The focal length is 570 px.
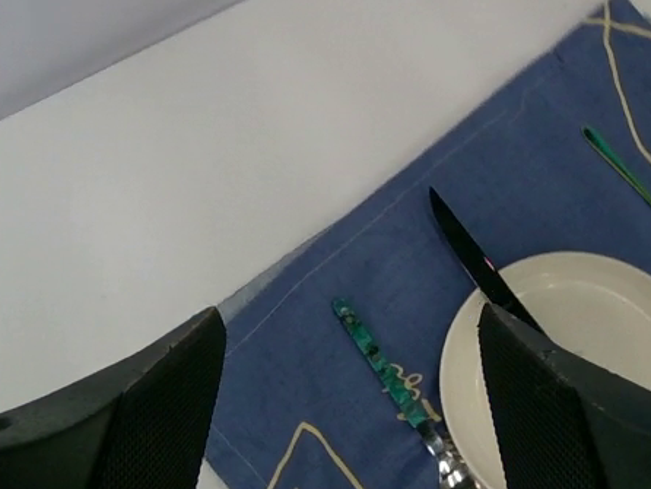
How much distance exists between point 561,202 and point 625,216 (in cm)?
5.3

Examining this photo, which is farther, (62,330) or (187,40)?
(187,40)

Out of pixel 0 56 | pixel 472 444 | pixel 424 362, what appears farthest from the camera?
pixel 0 56

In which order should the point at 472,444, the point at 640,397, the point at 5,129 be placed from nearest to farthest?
the point at 640,397
the point at 472,444
the point at 5,129

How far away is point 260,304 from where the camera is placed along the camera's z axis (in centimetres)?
47.3

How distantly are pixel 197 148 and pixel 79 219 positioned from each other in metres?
0.128

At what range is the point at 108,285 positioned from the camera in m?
0.507

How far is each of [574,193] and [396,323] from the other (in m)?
0.188

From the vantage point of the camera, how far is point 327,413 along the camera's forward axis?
0.434m

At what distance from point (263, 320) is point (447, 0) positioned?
0.364 m

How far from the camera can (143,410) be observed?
0.092 metres

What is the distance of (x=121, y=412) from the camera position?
84mm

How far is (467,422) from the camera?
40.8cm

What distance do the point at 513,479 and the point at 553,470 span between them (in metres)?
0.026

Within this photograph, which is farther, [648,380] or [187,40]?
[187,40]

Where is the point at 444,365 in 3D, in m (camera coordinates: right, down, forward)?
(0.088, 0.090, 0.414)

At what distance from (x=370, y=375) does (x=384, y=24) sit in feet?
1.132

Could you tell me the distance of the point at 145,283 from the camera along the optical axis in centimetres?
50.2

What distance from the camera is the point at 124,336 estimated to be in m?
0.488

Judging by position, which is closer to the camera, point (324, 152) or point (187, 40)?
point (324, 152)

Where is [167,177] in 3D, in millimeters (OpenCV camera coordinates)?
(-148, -63, 536)

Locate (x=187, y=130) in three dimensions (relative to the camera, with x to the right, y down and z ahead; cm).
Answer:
(-13.2, -10.9, 55.1)

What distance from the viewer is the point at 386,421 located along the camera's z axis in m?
0.424
